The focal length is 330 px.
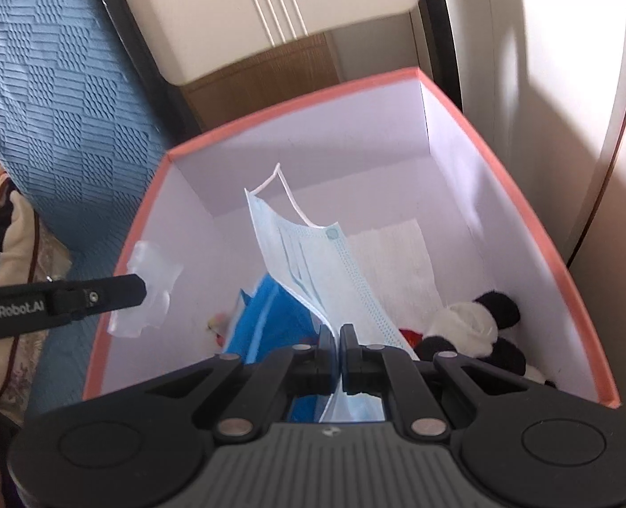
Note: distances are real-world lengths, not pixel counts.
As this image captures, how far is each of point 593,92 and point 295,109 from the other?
0.314 metres

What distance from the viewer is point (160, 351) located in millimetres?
264

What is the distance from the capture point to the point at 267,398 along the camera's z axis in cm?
6.6

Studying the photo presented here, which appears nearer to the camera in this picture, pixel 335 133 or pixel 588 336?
pixel 588 336

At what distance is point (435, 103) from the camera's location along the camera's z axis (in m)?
0.283

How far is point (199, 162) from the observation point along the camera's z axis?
1.214 feet

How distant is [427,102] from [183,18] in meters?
0.282

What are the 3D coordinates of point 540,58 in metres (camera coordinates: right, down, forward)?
(0.274, -0.241, 0.281)

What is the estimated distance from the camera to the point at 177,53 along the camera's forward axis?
29.9 cm

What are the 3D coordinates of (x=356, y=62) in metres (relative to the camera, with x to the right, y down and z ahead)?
(0.155, -0.728, 1.103)

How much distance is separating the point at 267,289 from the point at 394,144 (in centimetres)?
25.4

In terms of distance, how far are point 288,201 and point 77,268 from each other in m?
0.446

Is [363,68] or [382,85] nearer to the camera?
[382,85]

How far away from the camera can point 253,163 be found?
382 millimetres

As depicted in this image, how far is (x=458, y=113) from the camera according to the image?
238 millimetres

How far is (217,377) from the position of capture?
0.076 m

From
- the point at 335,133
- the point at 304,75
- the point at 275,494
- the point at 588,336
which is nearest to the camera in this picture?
the point at 275,494

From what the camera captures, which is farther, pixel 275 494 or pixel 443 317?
pixel 443 317

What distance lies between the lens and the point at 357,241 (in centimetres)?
33.2

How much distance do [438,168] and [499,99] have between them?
0.904 feet

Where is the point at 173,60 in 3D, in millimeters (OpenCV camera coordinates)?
(-162, -217, 304)

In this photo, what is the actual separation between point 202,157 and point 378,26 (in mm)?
1037

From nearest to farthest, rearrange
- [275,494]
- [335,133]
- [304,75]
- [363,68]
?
[275,494] → [335,133] → [304,75] → [363,68]
